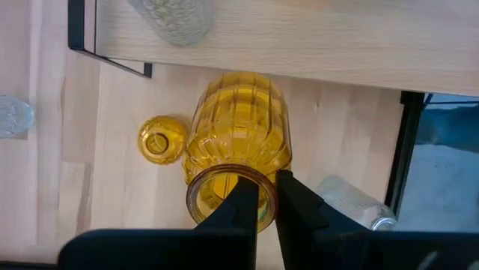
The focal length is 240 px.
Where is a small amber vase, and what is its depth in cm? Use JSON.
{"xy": [238, 142], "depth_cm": 9.9}
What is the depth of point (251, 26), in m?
0.214
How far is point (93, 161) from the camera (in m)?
0.359
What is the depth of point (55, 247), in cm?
37.0
